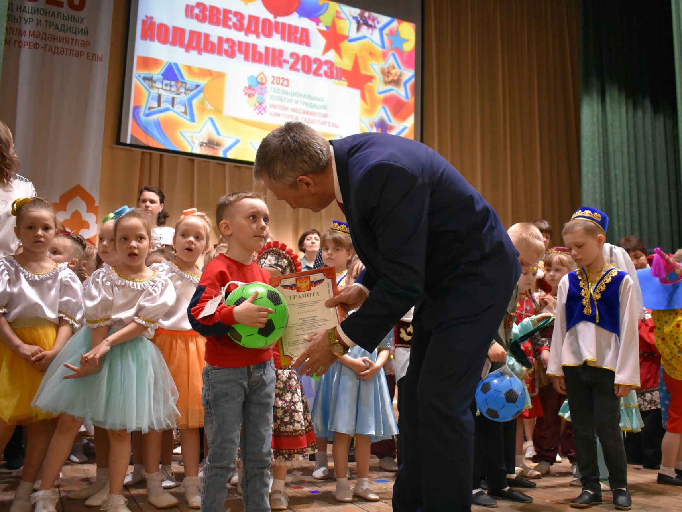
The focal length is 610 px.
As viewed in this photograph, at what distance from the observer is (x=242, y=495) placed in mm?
2122

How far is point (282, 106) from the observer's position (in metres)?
6.37

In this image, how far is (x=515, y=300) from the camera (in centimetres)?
288

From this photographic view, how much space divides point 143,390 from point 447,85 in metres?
6.43

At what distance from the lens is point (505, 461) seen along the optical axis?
302 cm

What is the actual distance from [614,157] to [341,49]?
12.3ft

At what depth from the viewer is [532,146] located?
8429 millimetres

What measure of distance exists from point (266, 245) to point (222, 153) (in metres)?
3.48

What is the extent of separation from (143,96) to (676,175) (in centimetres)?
676

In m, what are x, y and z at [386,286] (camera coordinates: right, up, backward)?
(0.12, -0.08, -1.58)

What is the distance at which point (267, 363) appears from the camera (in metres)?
2.22

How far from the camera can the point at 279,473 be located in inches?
105

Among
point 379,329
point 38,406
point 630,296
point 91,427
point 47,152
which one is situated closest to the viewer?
point 379,329

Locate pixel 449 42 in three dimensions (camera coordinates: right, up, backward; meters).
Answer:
(1.42, 2.78, -7.90)

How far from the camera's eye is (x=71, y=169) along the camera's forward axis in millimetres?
5703

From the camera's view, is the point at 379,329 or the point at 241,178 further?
the point at 241,178

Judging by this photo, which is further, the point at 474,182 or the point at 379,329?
the point at 474,182

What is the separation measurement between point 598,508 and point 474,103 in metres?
6.28

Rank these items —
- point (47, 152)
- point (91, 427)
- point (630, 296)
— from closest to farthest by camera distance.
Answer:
point (630, 296) → point (91, 427) → point (47, 152)

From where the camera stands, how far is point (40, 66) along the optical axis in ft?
18.6

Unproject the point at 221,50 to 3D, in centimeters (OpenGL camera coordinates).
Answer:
(-121, 208, -616)

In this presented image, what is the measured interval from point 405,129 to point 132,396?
17.4ft

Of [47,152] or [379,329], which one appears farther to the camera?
[47,152]
